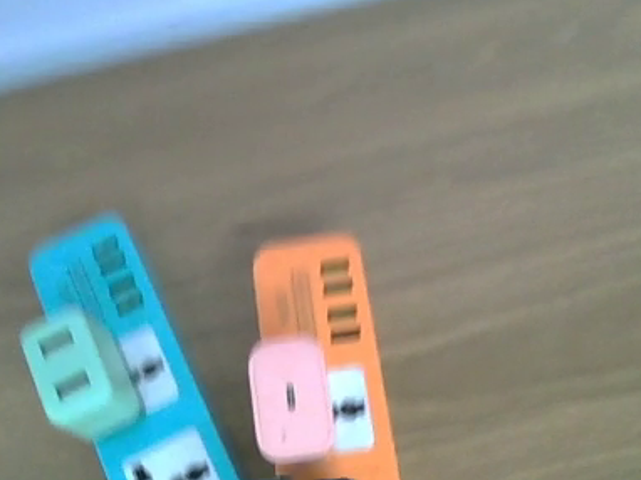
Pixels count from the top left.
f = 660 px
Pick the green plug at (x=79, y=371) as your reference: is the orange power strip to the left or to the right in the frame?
right
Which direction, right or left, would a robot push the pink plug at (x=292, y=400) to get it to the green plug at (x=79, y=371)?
left
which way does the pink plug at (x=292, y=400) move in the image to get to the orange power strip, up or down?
up
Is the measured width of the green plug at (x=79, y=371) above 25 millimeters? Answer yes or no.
yes
